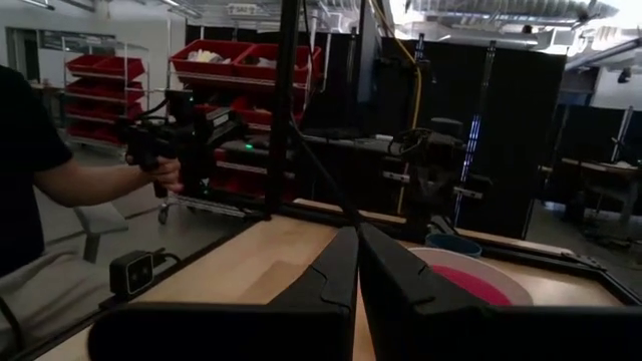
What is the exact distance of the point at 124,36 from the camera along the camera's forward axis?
4045mm

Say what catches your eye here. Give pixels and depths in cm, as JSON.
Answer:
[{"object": "person", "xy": [18, 186], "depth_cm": 70.6}]

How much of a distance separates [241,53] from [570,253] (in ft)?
7.951

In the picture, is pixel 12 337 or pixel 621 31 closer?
pixel 12 337

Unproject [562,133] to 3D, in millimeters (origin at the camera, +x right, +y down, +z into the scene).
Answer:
(2819, -560, 3799)

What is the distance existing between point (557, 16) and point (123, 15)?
5.150m

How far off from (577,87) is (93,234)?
17.493ft

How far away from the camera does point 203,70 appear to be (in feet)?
7.902

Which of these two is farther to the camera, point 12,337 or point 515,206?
point 515,206

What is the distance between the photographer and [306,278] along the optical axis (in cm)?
6.8

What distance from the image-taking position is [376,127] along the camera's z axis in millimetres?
1766

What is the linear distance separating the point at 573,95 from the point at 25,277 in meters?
5.431

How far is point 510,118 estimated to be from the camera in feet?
7.786

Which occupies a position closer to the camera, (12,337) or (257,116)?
(12,337)

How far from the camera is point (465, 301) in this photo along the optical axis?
58 mm

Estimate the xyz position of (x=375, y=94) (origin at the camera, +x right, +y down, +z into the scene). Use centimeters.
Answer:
(21.4, -35.4, 133.2)

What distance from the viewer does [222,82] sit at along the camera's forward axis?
2.400 m

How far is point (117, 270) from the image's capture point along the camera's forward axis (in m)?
0.405
